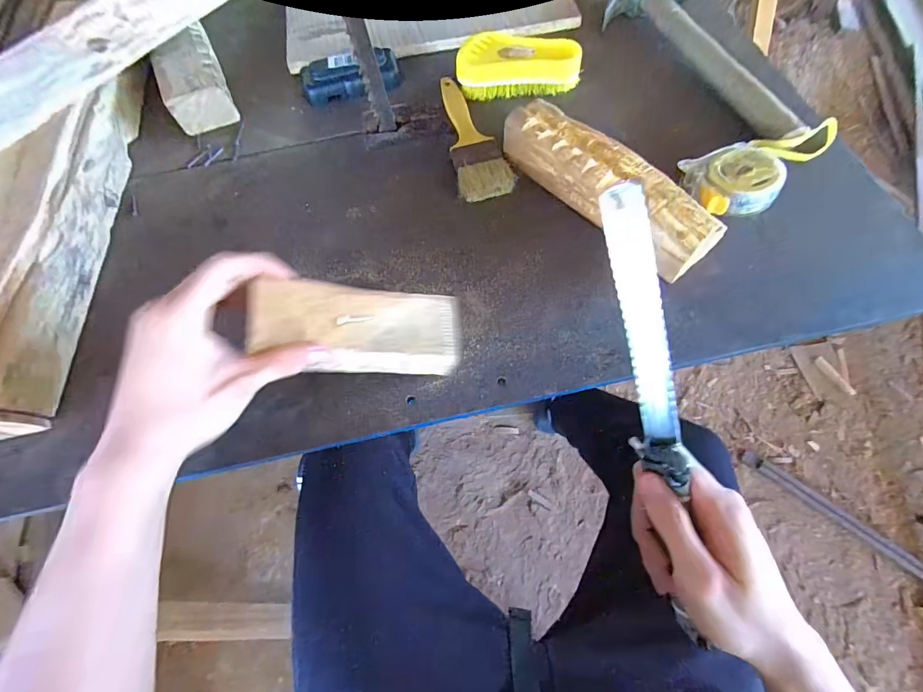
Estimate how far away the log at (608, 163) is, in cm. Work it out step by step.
Opposite edges: (512, 111), (705, 256)
Actual size across the line of sight ≈ 20.7 cm
Size in the image = √((705 − 512)² + (256 − 111)²) = 241 px
Focal length ≈ 420 px
Distance = focal length × actual size ÷ size in the image = 420 × 20.7 ÷ 241 = 36.1 cm
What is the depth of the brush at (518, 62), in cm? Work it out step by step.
Opposite edges: (455, 66), (581, 66)
Actual size across the line of sight ≈ 13.2 cm
Size in the image = 581 − 455 = 126 px
Distance = focal length × actual size ÷ size in the image = 420 × 13.2 ÷ 126 = 44.0 cm
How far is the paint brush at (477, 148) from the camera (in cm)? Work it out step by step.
Opposite edges: (448, 76), (476, 202)
Actual size across the line of sight ≈ 12.9 cm
Size in the image = √((476 − 448)² + (202 − 76)²) = 129 px
Distance = focal length × actual size ÷ size in the image = 420 × 12.9 ÷ 129 = 42.0 cm
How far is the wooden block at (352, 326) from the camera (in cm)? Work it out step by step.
Opposite edges: (246, 324), (460, 330)
Actual size across the line of sight ≈ 14.9 cm
Size in the image = √((460 − 246)² + (330 − 324)²) = 214 px
Distance = focal length × actual size ÷ size in the image = 420 × 14.9 ÷ 214 = 29.2 cm
